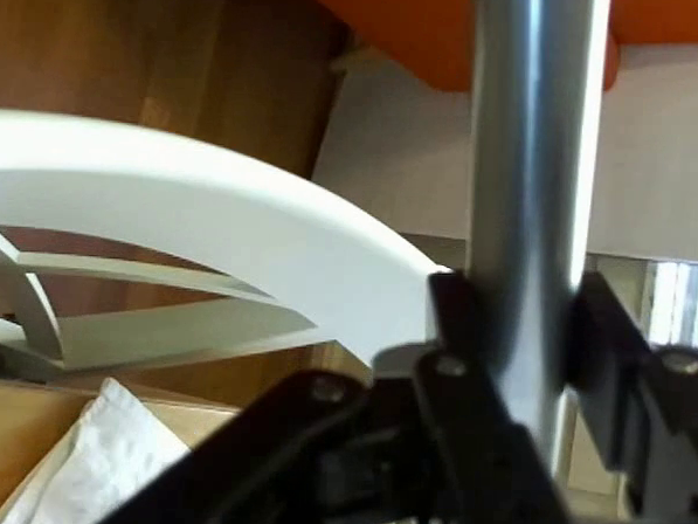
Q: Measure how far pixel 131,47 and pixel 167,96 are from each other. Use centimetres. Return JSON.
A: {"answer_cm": 10.5}
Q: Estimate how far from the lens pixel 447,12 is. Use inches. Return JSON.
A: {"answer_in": 48.2}
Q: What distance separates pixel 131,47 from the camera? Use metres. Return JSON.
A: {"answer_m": 1.410}
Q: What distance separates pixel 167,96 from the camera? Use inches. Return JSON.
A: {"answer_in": 58.0}
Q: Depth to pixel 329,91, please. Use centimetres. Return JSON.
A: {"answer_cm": 179.7}
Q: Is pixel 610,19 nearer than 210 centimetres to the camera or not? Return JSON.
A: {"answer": true}
